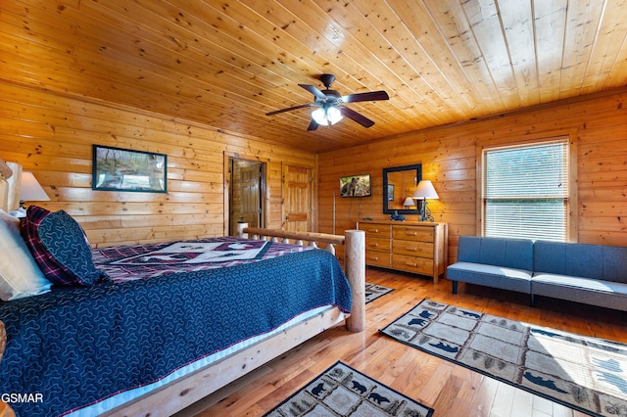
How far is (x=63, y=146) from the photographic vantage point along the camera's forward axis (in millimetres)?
2916

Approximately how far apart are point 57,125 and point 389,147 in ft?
15.4

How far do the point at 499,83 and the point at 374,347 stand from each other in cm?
299

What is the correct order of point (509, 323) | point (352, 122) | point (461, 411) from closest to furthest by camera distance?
point (461, 411)
point (509, 323)
point (352, 122)

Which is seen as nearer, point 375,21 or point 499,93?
point 375,21

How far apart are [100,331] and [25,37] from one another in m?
2.45

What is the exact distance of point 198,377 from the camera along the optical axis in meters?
1.40

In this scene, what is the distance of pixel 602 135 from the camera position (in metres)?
3.00

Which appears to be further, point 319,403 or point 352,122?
point 352,122

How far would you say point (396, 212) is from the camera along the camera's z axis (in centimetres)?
459

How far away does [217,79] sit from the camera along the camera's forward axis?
266 cm

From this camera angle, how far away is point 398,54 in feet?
7.33

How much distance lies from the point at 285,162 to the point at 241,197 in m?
1.23

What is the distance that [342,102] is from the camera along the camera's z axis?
7.93 ft

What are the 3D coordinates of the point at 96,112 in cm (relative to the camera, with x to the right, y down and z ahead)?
(-263, -117, 311)

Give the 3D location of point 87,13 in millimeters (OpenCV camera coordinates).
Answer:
(-1540, -1332, 1749)

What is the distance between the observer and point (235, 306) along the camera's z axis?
1.52 m

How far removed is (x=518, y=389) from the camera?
5.36ft

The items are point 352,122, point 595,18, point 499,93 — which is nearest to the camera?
point 595,18

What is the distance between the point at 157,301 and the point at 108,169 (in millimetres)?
2835

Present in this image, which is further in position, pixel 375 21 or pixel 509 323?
pixel 509 323

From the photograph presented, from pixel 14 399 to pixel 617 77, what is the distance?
4.95 meters

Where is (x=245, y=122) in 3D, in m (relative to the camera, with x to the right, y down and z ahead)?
(-1.05, -1.32, 3.95)
